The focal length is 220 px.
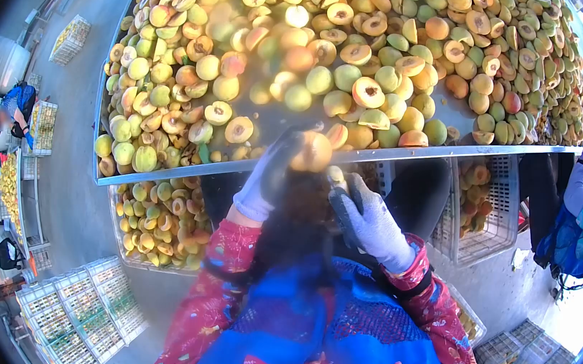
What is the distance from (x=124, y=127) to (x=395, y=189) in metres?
0.699

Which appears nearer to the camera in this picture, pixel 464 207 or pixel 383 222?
pixel 383 222

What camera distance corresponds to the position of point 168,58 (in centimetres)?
45.0

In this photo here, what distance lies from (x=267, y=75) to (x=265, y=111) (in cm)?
8.4

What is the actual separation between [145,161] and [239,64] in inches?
12.02

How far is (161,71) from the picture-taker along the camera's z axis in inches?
17.54

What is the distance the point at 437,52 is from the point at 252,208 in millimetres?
538

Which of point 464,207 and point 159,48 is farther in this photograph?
point 464,207

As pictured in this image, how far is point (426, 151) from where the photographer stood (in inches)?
14.99

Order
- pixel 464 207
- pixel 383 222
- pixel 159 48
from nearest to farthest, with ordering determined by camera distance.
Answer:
pixel 383 222 → pixel 159 48 → pixel 464 207

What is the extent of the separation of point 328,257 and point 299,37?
1.565 ft

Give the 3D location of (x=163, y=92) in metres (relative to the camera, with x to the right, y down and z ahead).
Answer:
(-0.309, -0.212, 0.434)

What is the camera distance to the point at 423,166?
476 mm

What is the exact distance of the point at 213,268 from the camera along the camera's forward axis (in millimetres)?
325

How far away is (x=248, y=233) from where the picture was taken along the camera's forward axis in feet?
1.070

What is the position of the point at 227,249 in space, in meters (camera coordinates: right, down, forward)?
(-0.099, 0.105, 0.320)

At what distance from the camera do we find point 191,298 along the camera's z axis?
0.300 m

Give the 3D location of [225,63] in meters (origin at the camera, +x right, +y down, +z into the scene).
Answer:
(-0.148, -0.263, 0.423)

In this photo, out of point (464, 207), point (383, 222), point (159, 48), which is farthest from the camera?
point (464, 207)

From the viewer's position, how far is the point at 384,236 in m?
0.261

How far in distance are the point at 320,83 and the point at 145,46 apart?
18.59 inches

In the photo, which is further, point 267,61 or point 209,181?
point 209,181

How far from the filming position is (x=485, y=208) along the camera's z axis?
730mm
